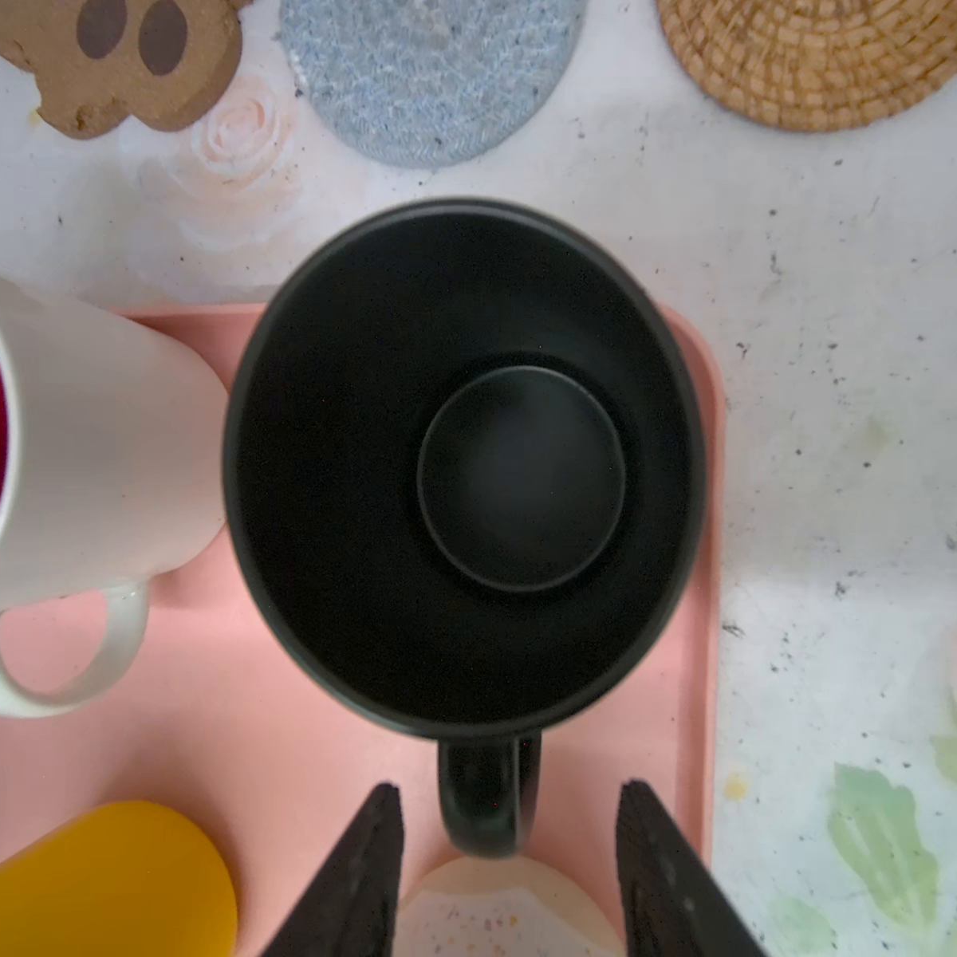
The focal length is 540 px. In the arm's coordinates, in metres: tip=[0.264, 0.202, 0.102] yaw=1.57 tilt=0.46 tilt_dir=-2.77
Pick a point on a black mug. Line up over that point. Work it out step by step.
Black mug: pixel (462, 463)
Going straight down, the gripper lands at: (512, 784)
Offset right in the picture ≈ -0.029 m
Offset up in the picture ≈ 0.060 m
Picture right, in the arm's axes = (cos(yaw), sin(yaw)) = (cos(1.57), sin(1.57)) = (0.001, 1.000)
Picture up, in the arm's axes = (-sin(yaw), cos(yaw)) = (-1.000, 0.001)
Move = offset right × picture right + offset up × picture up = -0.029 × (0.001, 1.000) + 0.060 × (-1.000, 0.001) = (-0.060, -0.029) m
New position = tip + move = (0.264, 0.202) + (-0.060, -0.029) = (0.204, 0.173) m
Distance to move = √((-0.060)² + (-0.029)²) = 0.067 m
Already lined up (within 0.02 m)? 0.067 ≥ 0.02, so no
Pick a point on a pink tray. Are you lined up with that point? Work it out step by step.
Pink tray: pixel (271, 746)
Going straight down, the gripper lands at: (512, 784)
Offset right in the picture ≈ -0.103 m
Offset up in the picture ≈ -0.036 m, ignoring height (the point only appears above the landing spot because of the viewpoint)
Picture right, in the arm's axes = (cos(yaw), sin(yaw)) = (cos(1.57), sin(1.57)) = (0.001, 1.000)
Picture up, in the arm's axes = (-sin(yaw), cos(yaw)) = (-1.000, 0.001)
Move = offset right × picture right + offset up × picture up = -0.103 × (0.001, 1.000) + (-0.036) × (-1.000, 0.001) = (0.036, -0.103) m
New position = tip + move = (0.264, 0.202) + (0.036, -0.103) = (0.300, 0.099) m
Distance to move = √(0.036² + (-0.103)²) = 0.109 m
Lined up (within 0.02 m)? 0.109 ≥ 0.02, so no
